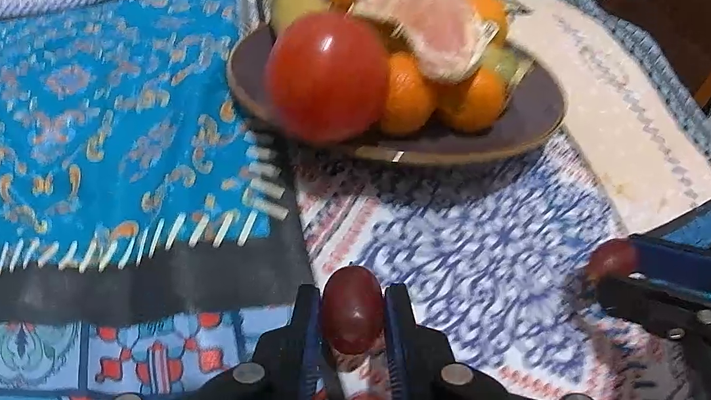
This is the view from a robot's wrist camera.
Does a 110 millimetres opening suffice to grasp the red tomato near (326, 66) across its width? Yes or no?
yes
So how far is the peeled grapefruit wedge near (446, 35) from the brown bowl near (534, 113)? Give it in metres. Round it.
Just about 0.07 metres.
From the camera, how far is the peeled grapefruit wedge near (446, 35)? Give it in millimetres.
The camera is 165 millimetres from the peeled grapefruit wedge near (446, 35).
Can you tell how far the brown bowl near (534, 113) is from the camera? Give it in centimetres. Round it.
About 20 centimetres from the camera.
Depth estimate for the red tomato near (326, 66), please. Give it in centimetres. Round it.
The depth is 13 centimetres.
